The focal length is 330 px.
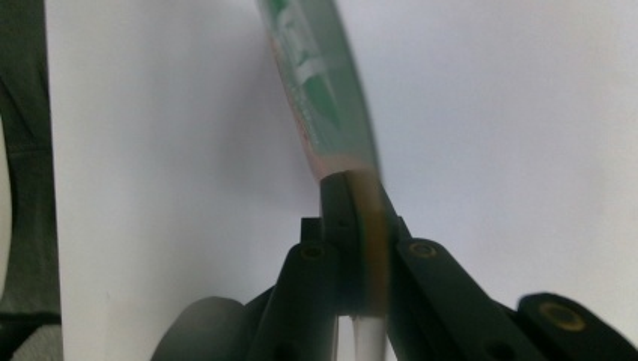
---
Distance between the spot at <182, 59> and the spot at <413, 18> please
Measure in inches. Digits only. 6.8
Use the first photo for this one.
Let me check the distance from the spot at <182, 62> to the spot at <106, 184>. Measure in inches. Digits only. 4.2
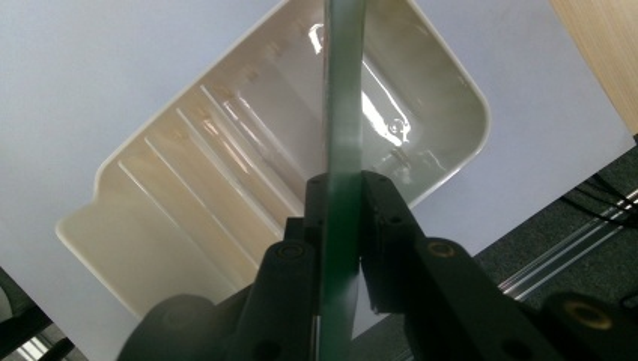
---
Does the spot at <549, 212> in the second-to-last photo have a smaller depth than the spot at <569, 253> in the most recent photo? yes
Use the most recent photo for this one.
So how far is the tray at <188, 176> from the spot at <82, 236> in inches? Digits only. 3.4
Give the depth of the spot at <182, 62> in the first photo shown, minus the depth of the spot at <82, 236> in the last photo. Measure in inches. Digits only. 1.3
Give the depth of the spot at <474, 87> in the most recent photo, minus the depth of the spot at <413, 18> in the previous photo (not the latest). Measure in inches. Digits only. -2.6
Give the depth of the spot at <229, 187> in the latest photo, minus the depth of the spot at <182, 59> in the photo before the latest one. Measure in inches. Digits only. 1.4
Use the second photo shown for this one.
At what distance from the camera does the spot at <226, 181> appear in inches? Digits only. 10.6
